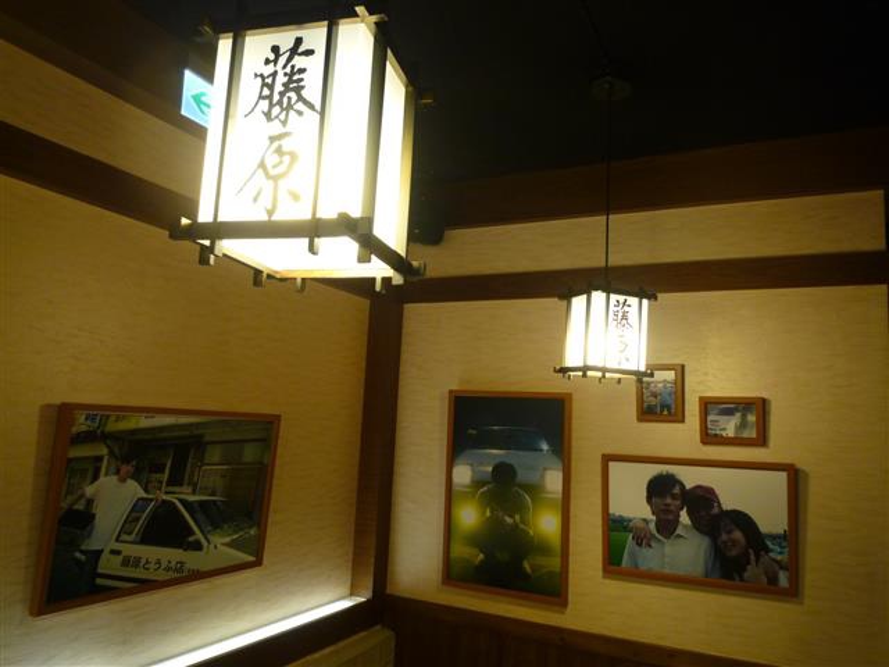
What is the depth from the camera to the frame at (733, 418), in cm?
225.5
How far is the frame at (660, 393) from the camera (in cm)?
237.1
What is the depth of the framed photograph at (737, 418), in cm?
225.5
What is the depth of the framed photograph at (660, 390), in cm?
237.1
